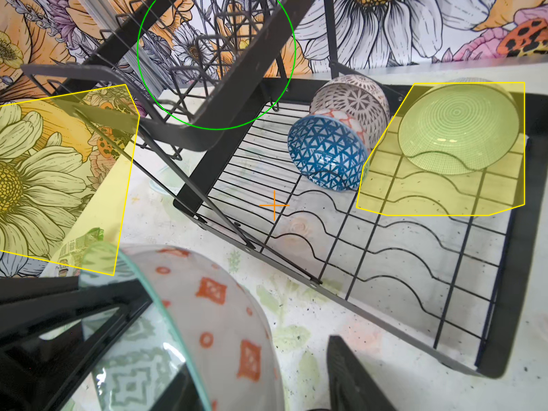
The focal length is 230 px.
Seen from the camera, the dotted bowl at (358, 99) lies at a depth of 28.6 cm.
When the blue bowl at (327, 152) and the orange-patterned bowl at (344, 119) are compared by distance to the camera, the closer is the orange-patterned bowl.
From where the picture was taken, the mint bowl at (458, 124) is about 28.9 cm away.
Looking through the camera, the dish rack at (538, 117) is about 27.8 cm away.
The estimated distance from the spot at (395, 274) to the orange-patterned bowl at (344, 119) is 18.3 cm.
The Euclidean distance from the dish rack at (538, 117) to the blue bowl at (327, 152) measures 24.0 cm.
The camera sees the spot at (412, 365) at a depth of 23.6 cm.
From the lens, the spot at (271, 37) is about 14.4 cm away.
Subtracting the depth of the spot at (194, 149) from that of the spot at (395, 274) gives 14.7 cm.
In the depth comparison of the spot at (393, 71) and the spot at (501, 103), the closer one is the spot at (501, 103).
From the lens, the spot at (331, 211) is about 34.1 cm away.
